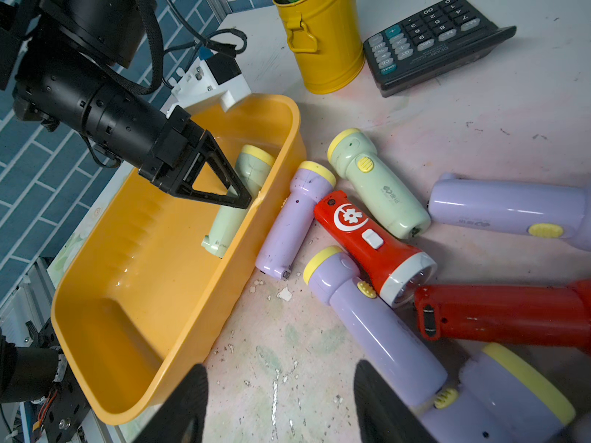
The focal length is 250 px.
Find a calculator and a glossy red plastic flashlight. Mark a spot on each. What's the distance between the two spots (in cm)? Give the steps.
Calculator: pixel (446, 35), depth ≈ 28.2 cm
Glossy red plastic flashlight: pixel (397, 265), depth ≈ 19.2 cm
Gap in the image plane ≈ 25.1 cm
Depth gap = 28.2 - 19.2 = 9.0 cm
Distance = sqrt(gap in the image plane^2 + depth gap^2) = sqrt(25.1^2 + 9.0^2) = 26.7 cm
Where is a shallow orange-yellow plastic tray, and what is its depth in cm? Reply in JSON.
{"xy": [146, 299], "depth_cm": 35.7}
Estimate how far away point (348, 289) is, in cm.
20.6
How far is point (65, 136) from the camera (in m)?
0.52
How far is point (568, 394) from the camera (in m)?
0.16
